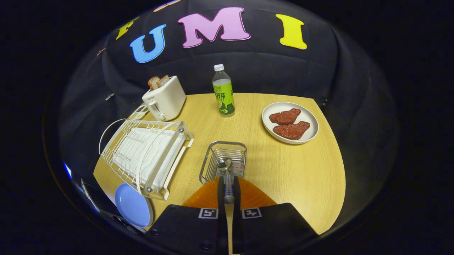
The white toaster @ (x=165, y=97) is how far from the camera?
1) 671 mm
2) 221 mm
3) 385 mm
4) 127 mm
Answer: 3
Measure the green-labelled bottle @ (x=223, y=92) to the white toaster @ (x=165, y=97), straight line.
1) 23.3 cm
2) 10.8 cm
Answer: 1
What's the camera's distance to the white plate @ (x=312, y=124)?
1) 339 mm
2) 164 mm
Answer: 1
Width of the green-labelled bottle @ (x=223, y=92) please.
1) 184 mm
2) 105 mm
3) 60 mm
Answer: 3
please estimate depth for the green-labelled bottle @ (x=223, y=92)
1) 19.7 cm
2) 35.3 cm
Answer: 2
